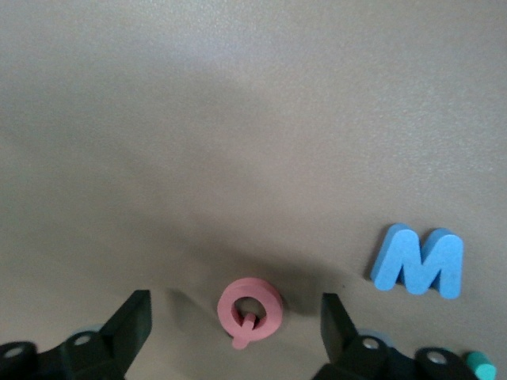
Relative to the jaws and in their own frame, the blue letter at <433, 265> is nine centimetres right, three centimetres up and two centimetres back.
